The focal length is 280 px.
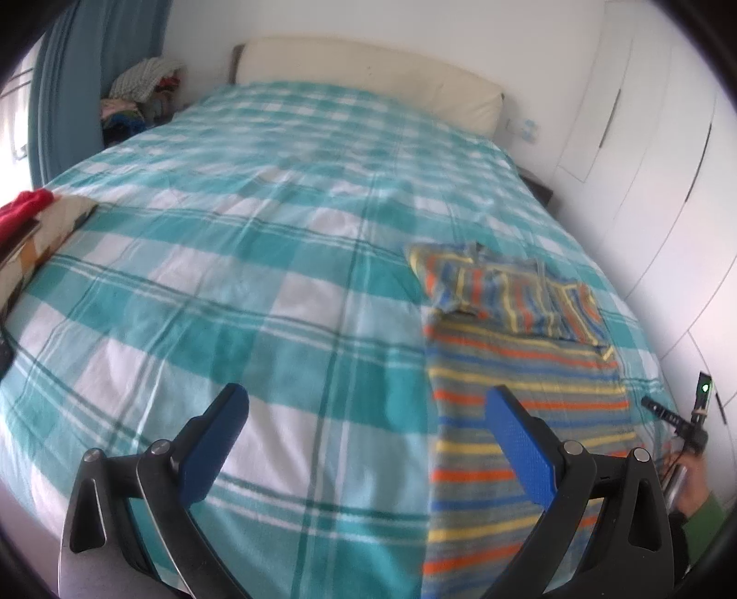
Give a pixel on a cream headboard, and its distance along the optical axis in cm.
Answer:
(369, 79), 123.7 cm

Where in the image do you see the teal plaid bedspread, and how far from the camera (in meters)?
(258, 295), 0.308 meters

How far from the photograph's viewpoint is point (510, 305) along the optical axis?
38.8 cm

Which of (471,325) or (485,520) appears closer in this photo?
(485,520)

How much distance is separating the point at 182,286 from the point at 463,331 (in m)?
0.34

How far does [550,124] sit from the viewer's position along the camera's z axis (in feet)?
4.67

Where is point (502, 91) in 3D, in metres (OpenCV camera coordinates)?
(0.864, -1.335, 1.256)

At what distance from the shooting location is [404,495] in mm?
190

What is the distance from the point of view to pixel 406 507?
181 millimetres

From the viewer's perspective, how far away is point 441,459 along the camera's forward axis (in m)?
0.21

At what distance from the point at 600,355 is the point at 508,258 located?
25.5cm

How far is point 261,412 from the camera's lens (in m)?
0.21

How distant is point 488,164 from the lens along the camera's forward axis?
115.5cm

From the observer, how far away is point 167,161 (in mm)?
554

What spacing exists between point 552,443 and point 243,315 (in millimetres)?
289

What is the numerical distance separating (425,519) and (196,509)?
0.579 ft

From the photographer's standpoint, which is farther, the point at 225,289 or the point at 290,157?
the point at 290,157

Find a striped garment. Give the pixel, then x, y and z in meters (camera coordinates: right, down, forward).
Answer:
(521, 369), at (0.192, 0.079, 0.306)

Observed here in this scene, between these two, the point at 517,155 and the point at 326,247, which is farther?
the point at 517,155

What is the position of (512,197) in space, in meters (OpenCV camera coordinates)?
(0.527, -0.382, 0.866)
